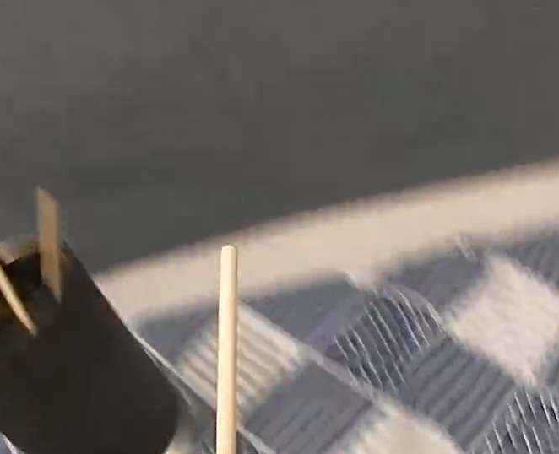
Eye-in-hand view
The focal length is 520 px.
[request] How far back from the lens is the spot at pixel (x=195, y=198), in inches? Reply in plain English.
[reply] Along the camera's viewing axis, the spot at pixel (x=195, y=198) is 17.9 inches out.
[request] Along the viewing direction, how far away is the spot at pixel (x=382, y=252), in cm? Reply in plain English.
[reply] From the lens, the spot at pixel (x=382, y=252) is about 42.5 centimetres away.
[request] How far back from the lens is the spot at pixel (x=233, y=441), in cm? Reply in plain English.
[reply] The estimated depth of the spot at pixel (x=233, y=441) from the camera is 12.0 centimetres.
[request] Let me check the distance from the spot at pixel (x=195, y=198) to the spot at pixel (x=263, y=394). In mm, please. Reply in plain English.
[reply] Between the spot at pixel (x=195, y=198) and the spot at pixel (x=263, y=394), the distance is 187 millimetres.
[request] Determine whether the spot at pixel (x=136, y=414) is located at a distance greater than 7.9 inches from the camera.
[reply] Yes
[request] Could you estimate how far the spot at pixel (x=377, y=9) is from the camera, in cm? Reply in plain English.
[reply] The depth of the spot at pixel (x=377, y=9) is 35.2 centimetres.
